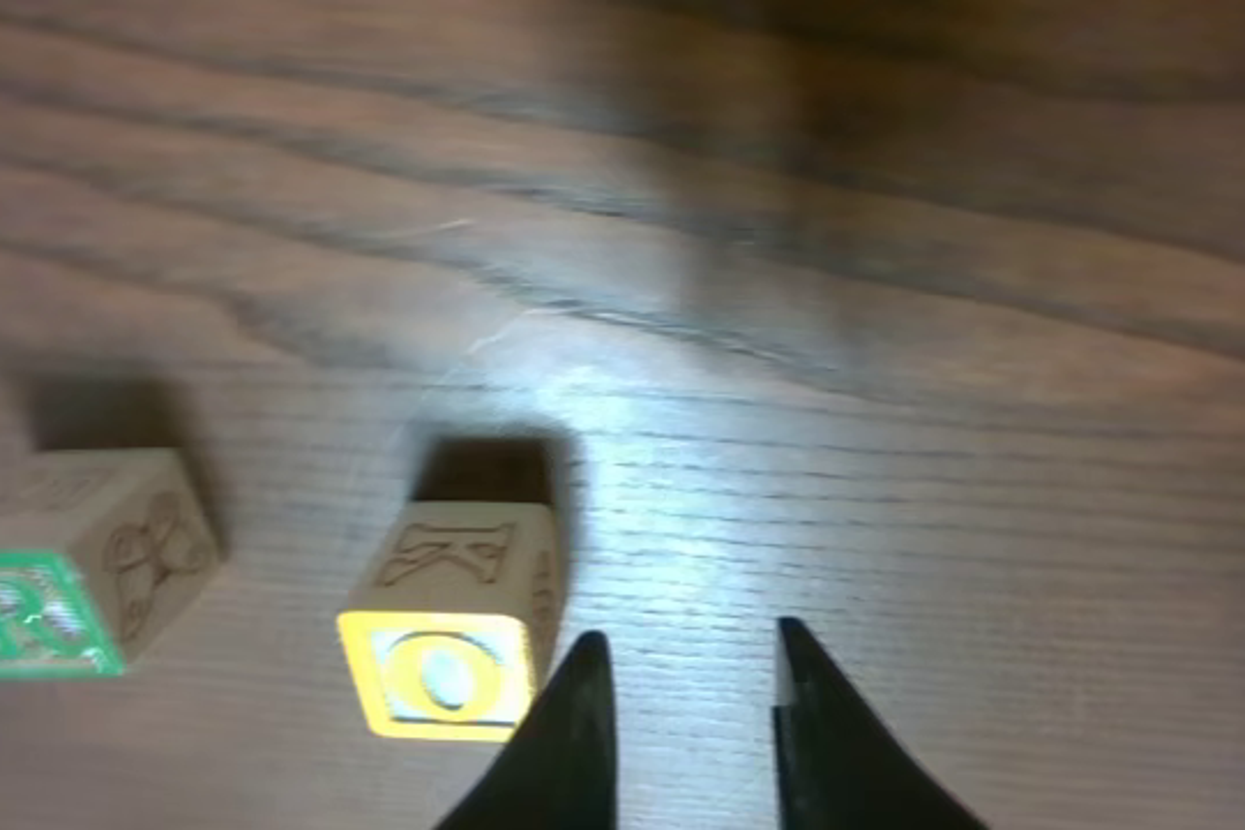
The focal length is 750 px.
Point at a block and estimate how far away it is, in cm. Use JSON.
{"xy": [77, 542], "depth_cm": 11.9}
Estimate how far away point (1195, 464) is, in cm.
13.2
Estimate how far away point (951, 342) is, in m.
0.12
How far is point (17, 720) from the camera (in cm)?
18.2
